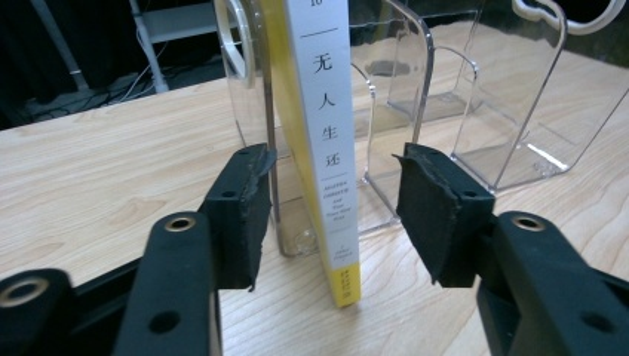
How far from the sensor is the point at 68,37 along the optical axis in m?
1.510

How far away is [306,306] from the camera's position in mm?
176

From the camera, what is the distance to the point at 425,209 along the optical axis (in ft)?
0.308

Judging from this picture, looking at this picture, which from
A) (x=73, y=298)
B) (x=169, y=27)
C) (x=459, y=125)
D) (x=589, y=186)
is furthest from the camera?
(x=169, y=27)

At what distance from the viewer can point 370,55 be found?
18.9cm

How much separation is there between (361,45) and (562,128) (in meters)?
0.181

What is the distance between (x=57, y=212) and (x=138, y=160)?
69mm

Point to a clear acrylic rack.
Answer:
(505, 111)

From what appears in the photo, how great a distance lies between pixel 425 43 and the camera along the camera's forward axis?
0.147 metres

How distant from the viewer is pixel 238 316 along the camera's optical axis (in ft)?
0.563

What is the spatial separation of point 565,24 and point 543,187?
0.124m

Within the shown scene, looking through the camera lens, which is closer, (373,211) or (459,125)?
(373,211)

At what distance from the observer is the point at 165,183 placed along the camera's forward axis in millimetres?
253

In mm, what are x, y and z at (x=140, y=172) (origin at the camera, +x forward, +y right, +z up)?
(262, -143, 4)

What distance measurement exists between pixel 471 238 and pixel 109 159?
293mm

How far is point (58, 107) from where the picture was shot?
1.591 metres

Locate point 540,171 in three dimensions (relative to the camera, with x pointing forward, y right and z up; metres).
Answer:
(0.254, 0.179, 0.006)

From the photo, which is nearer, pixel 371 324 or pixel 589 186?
pixel 371 324
